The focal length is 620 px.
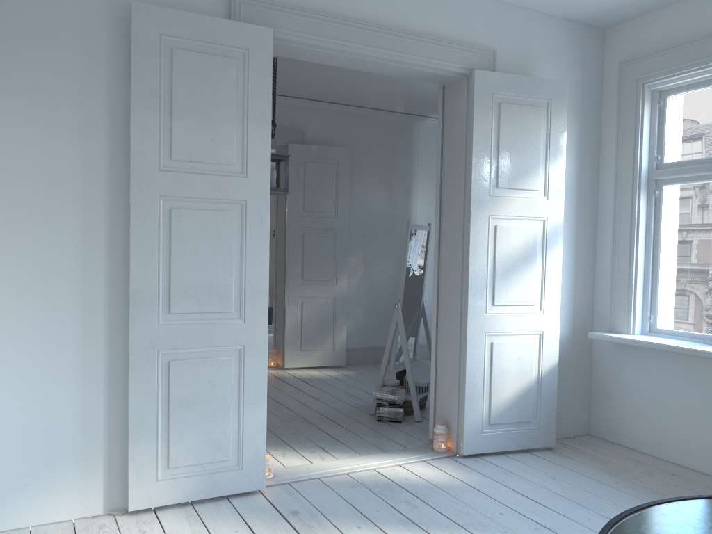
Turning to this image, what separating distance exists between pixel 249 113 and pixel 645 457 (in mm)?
3152

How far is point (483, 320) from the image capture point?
376 centimetres

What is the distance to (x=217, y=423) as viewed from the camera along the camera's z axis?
3.03 m

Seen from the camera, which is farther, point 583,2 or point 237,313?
point 583,2

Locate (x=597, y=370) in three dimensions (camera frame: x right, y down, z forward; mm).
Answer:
(1679, 639, 4284)

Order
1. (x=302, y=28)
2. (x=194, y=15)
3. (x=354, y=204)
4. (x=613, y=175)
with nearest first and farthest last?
(x=194, y=15) < (x=302, y=28) < (x=613, y=175) < (x=354, y=204)

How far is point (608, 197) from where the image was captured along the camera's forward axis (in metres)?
4.20

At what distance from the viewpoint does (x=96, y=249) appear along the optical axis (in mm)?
2804

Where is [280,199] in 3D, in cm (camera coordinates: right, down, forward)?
(-80, -83, 654)

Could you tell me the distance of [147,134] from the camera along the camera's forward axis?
2.81 m

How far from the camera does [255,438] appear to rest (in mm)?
3124

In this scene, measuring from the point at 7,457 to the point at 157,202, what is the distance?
1.29 metres

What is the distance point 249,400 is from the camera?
122 inches

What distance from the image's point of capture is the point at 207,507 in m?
2.97

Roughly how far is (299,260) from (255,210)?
11.0 ft

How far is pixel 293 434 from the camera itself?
13.7ft

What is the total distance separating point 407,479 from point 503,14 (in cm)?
285

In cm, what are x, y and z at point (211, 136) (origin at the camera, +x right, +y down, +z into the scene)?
(-69, -68, 295)

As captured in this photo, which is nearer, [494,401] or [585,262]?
[494,401]

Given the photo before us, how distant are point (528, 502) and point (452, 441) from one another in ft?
2.60

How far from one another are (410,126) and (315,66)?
209cm

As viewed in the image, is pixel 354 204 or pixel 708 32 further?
pixel 354 204

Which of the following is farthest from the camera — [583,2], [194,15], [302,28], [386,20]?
[583,2]
